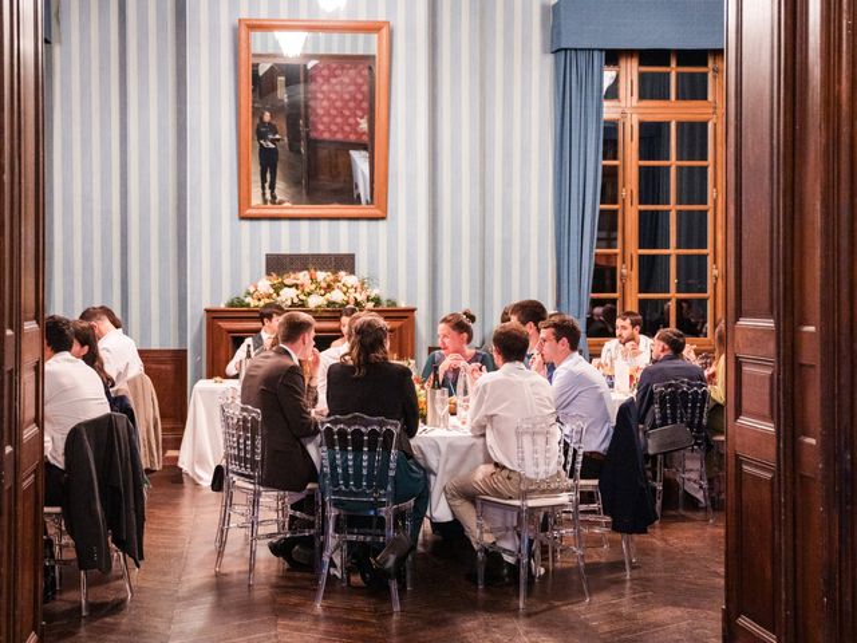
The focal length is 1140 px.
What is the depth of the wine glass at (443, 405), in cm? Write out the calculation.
Opposite edges: (441, 388), (444, 428)
Actual size ≈ 20.5 cm
Size in the image = √((444 − 441)² + (428 − 388)²) = 40 px
Distance = focal length × actual size ÷ size in the image = 1140 × 20.5 ÷ 40 = 584.2 cm
